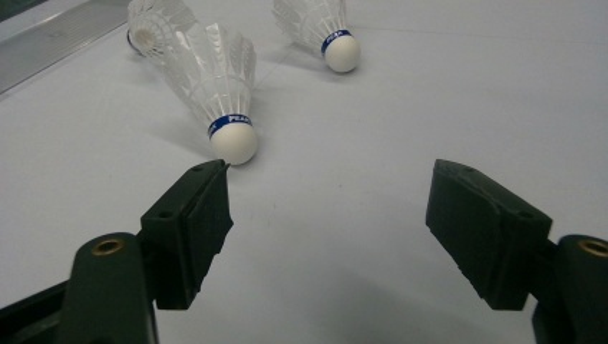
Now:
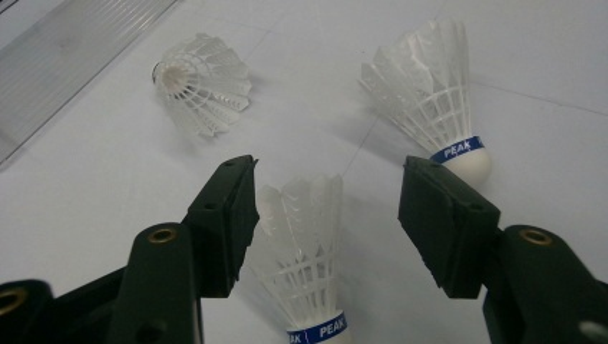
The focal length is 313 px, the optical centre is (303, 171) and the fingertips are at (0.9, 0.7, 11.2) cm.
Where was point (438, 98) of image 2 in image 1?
[319, 7]
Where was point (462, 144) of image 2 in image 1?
[336, 33]
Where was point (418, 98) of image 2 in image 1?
[307, 9]
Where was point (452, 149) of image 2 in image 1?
[330, 37]
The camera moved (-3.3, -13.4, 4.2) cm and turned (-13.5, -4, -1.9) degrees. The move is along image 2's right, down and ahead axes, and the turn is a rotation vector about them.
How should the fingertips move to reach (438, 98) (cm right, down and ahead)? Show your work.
Same point in image 1: (319, 7)
Lens distortion: small
Corrected for the turn = (319, 7) rotated by (13.5, 4, 1.9) degrees = (354, -103)
Shift in y = -103 − 98 = -201 px
Pixels from centre = -103 − 171 = -274 px
Depth = (focal length × move down − pixels from centre × move ahead) ÷ shift = (313 × (-13.4) − (-274) × 4.2) ÷ (-201) = (-4194.2 − (-1150.8)) ÷ (-201) = -3043.4 ÷ (-201) = 15.1 cm
Right of the camera = (x − centre x) × depth ÷ focal length = (438 − 303) × 15.1 ÷ 313 = 6.5 cm
Down from the camera = (y − centre y) × depth ÷ focal length = (98 − 171) × 15.1 ÷ 313 = -3.5 cm
From the fingertips = (right, down, depth) − fingertips = (6.5, -3.5, 15.1) − (0.9, 0.7, 11.2) = (5.6, -4.2, 3.9) cm
Between the fingers? no
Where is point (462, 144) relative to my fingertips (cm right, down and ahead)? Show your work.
Same point in image 1: (336, 33)
Lens distortion: small
Corrected for the turn = (336, 33) rotated by (13.5, 4, 1.9) degrees = (372, -68)
Shift in y = -68 − 144 = -212 px
Pixels from centre = -68 − 171 = -239 px
Depth = (focal length × move down − pixels from centre × move ahead) ÷ shift = (313 × (-13.4) − (-239) × 4.2) ÷ (-212) = (-4194.2 − (-1003.8)) ÷ (-212) = -3190.4 ÷ (-212) = 15.0 cm
Right of the camera = (x − centre x) × depth ÷ focal length = (462 − 303) × 15.0 ÷ 313 = 7.6 cm
Down from the camera = (y − centre y) × depth ÷ focal length = (144 − 171) × 15.0 ÷ 313 = -1.3 cm
From the fingertips = (right, down, depth) − fingertips = (7.6, -1.3, 15.0) − (0.9, 0.7, 11.2) = (6.7, -2.0, 3.8) cm
Between the fingers? no
